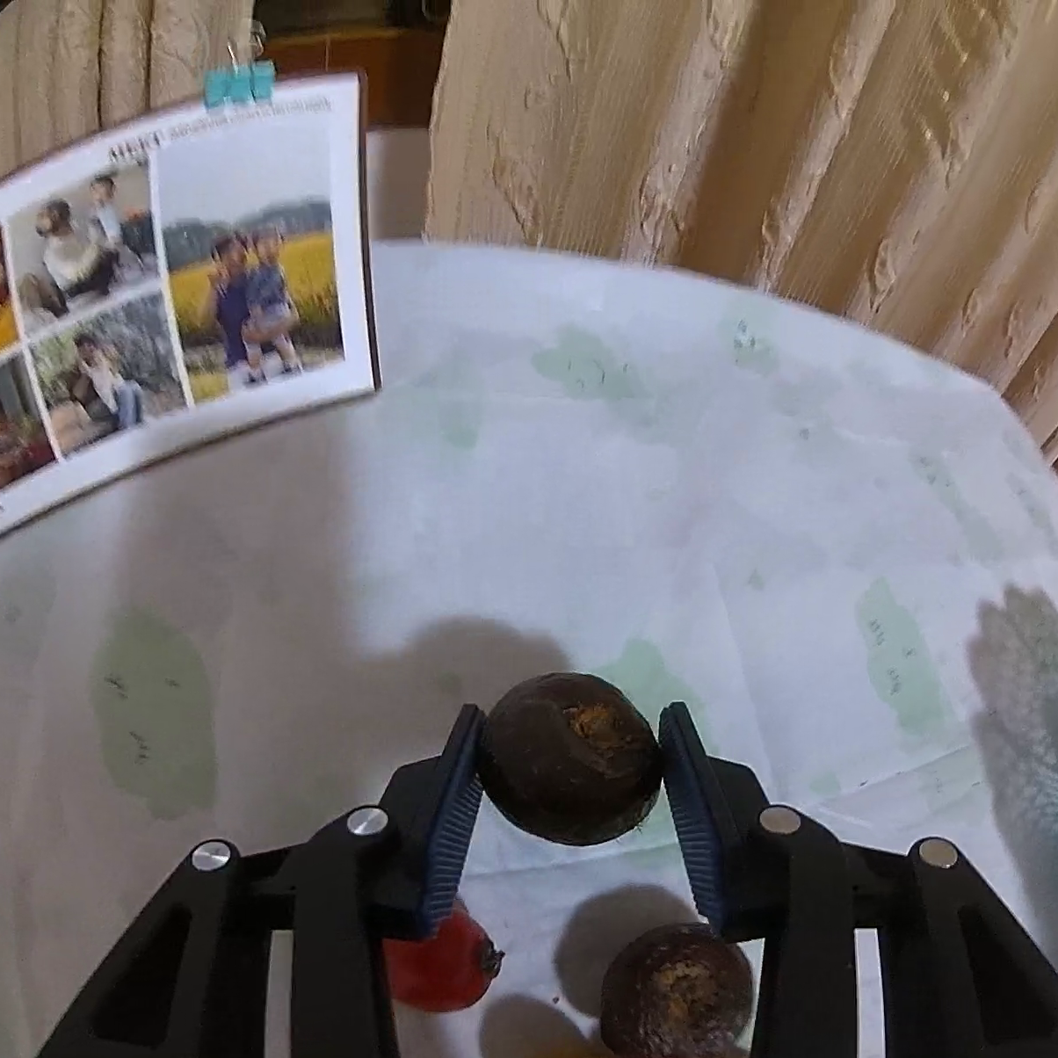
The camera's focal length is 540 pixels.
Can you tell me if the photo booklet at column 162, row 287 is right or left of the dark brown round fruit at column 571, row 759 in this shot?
left

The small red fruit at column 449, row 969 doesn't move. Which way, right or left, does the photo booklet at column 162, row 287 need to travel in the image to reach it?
right

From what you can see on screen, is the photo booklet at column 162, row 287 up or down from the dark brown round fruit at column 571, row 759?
up

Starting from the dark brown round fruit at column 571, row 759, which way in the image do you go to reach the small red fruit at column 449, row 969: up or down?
down

